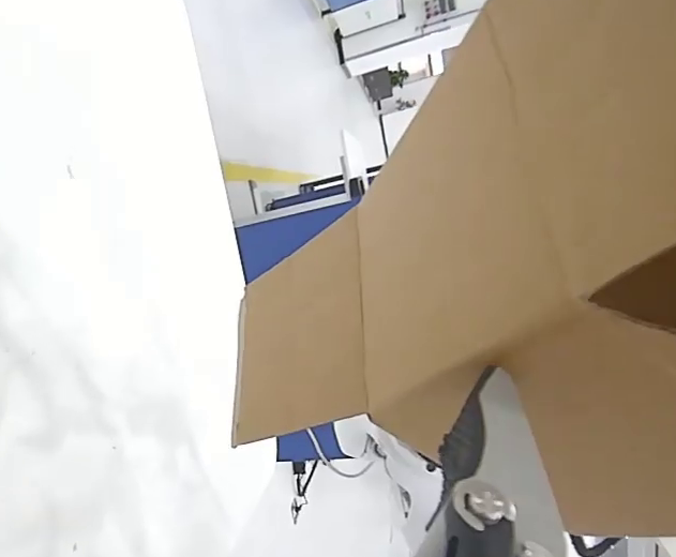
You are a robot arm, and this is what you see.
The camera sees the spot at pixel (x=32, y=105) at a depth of 29.3 centimeters.
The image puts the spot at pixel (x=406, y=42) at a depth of 686.9 centimeters.
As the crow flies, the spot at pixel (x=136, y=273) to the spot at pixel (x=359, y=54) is 711.1 centimeters.
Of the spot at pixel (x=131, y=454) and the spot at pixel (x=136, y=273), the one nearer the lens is the spot at pixel (x=131, y=454).
